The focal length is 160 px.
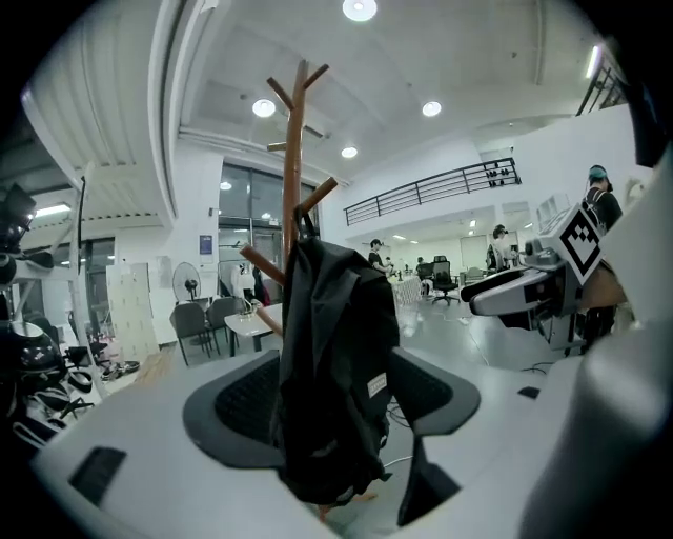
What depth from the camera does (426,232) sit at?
5.301 meters

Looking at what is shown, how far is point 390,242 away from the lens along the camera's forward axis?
6357 millimetres

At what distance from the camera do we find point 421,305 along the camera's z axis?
362.2cm

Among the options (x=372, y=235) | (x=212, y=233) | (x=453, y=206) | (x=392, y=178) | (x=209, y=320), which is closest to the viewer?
(x=209, y=320)

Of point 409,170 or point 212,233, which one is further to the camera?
point 409,170

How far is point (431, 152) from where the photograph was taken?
13.005 ft

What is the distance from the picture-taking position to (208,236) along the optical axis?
10.453 feet

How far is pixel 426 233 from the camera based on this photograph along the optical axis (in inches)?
212.31

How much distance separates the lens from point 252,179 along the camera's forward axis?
13.953ft

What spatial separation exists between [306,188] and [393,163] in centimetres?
332.2

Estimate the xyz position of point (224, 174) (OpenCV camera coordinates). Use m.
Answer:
(-3.183, -2.746, 3.562)

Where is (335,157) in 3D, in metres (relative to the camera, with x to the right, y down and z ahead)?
(-0.017, -4.044, 4.974)

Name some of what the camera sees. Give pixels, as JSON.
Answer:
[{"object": "backpack", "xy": [331, 359]}]

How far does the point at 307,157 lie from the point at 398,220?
3.829 m

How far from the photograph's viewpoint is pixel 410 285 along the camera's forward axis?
2.933m

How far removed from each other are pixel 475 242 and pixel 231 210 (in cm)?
776.8

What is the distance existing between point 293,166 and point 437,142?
6.224 metres
